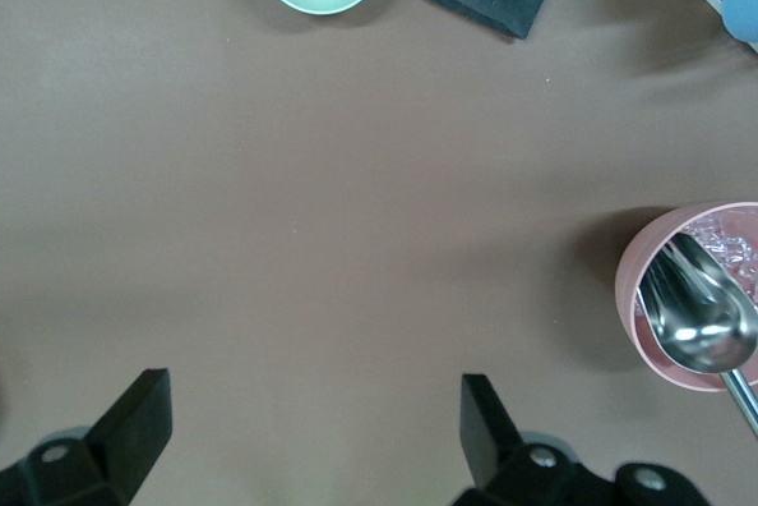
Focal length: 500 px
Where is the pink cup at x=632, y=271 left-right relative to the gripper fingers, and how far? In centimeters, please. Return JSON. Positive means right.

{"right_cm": 29.3}

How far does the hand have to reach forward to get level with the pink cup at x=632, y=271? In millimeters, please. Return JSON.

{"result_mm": 321}

